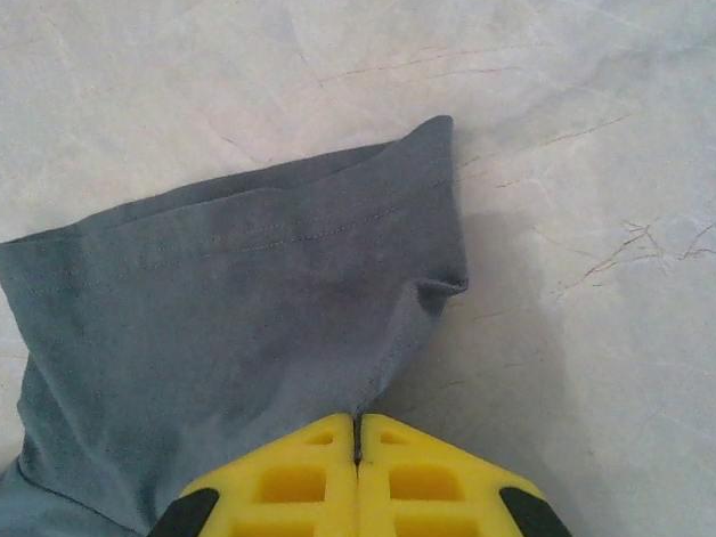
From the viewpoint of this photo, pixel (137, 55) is 0.183 metres away.
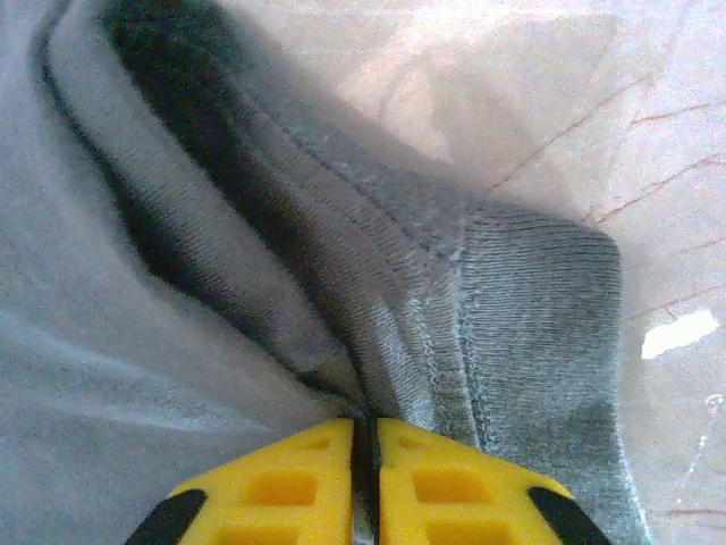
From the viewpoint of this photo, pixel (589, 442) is 0.080 metres away.
